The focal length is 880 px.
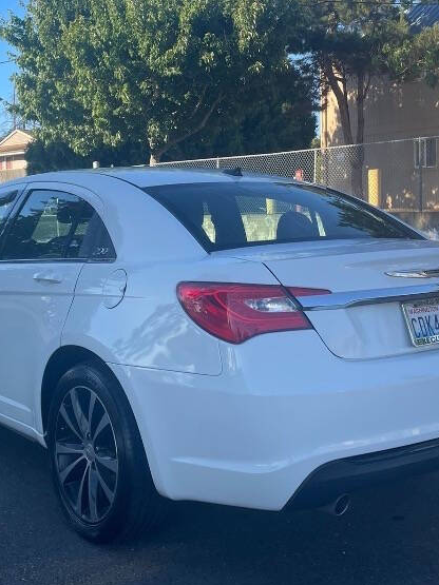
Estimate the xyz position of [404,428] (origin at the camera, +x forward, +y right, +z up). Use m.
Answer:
(3.28, 0.68, -0.49)

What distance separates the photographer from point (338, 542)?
151 inches

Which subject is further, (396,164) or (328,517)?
(396,164)

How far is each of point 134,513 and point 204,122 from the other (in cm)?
2077

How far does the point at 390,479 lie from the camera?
3244 mm

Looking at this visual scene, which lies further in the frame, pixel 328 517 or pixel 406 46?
pixel 406 46

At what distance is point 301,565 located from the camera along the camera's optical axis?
3598 mm

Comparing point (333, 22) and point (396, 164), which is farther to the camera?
point (333, 22)

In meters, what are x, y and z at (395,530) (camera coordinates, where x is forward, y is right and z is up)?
(3.93, 0.76, -1.03)

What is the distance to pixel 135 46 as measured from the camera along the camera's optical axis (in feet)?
70.3

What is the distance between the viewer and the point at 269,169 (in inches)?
676

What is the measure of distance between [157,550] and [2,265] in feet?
5.60

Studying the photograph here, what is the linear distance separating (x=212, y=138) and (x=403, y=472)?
878 inches

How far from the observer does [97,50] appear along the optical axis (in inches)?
874

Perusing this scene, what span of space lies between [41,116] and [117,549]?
23538 mm

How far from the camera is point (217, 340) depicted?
10.5ft

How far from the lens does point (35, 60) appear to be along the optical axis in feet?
83.6

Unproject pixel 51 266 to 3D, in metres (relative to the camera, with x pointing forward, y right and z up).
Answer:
(4.13, -0.79, 0.13)

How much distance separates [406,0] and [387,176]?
43.8ft

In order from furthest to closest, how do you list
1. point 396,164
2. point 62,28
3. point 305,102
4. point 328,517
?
point 305,102, point 62,28, point 396,164, point 328,517

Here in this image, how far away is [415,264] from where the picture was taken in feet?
11.6

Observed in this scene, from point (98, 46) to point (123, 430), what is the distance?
65.3 ft

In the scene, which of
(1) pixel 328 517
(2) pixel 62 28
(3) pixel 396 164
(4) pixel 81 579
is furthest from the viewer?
(2) pixel 62 28
